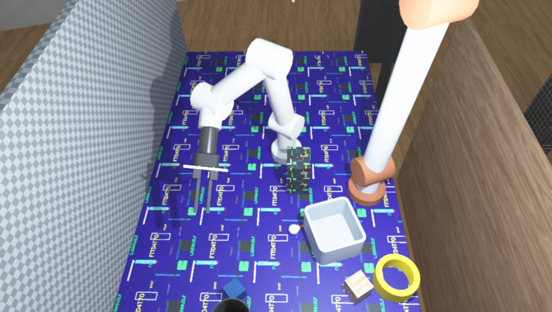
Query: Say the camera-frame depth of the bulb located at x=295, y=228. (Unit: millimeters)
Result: Looks like 995 millimeters.
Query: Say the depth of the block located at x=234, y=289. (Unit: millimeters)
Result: Looks like 882 millimeters.
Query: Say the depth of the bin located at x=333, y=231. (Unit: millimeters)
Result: Looks like 1013 millimeters.
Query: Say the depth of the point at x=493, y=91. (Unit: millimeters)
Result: Looks like 1182 millimeters.
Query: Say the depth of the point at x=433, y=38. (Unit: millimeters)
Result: Looks like 626 millimeters.
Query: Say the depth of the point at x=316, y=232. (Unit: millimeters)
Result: Looks like 1012 millimeters.
